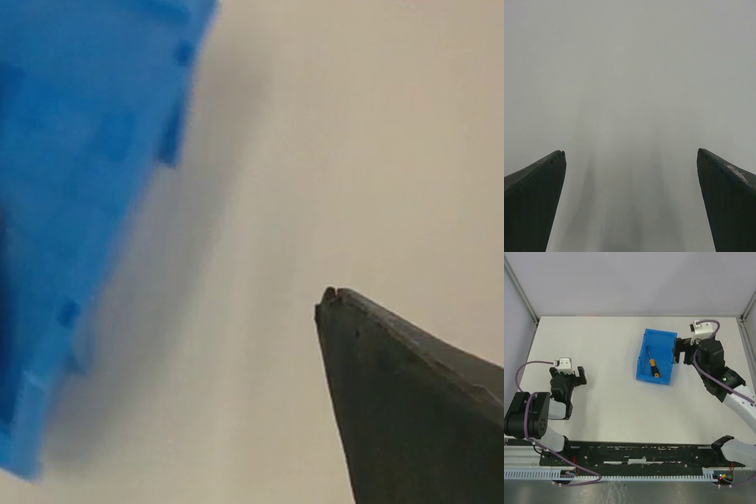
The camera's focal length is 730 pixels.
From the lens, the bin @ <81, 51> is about 0.402 m away.
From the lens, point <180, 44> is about 0.339 m away.
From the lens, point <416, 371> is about 0.107 m away.
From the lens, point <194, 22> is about 0.341 m away.
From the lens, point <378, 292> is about 0.436 m away.
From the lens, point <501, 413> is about 0.090 m away.
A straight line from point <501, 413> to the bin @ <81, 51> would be 0.361 m long.
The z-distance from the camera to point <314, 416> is 0.407 m.
